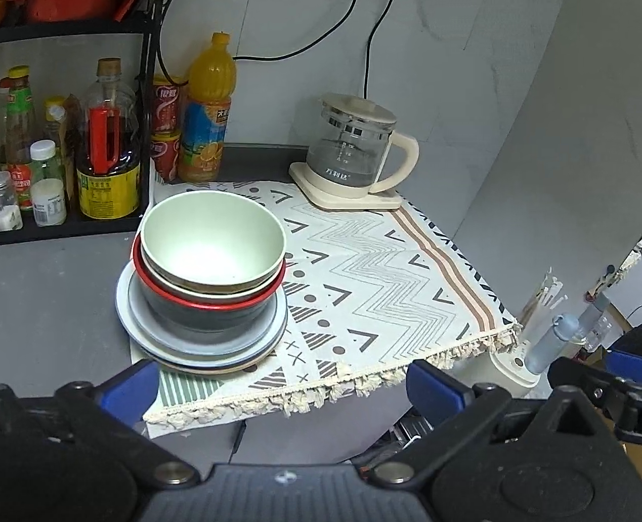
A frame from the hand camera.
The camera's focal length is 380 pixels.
Prompt: How far is the point at x=292, y=116 beyond the point at x=328, y=284 as seen from the camera? Answer in a sentence.
Response: The gap is 20.3 centimeters.

Prompt: How far is the point at x=438, y=57 beyond the point at x=411, y=332 as seen from the camera? Answer in a sentence.
Response: The gap is 27.4 centimeters.

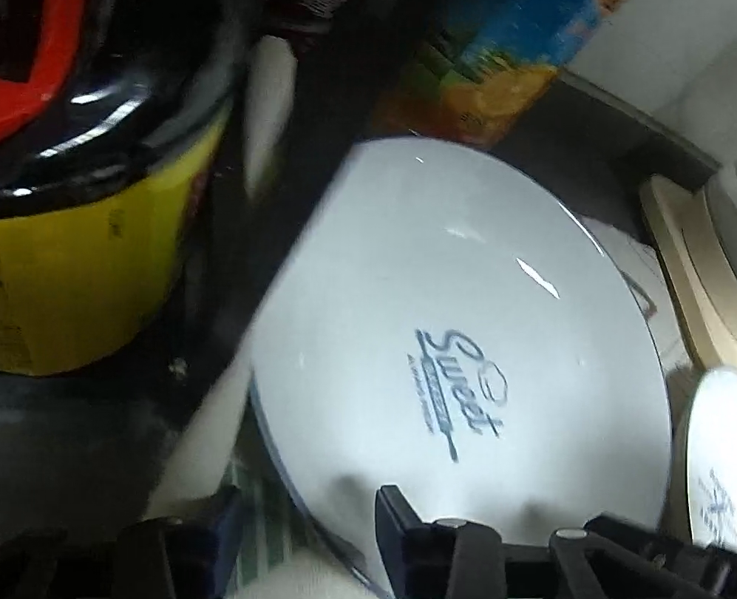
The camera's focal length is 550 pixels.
Prompt: How far is the point at x=712, y=53 beyond the point at x=115, y=225 as seen from the camera? Answer in a sentence.
Response: The gap is 21.7 centimeters.

Prompt: How far is the point at x=504, y=32 beyond the point at x=32, y=461 as seen from the camera? Answer in a sentence.
Response: The gap is 5.7 centimeters.

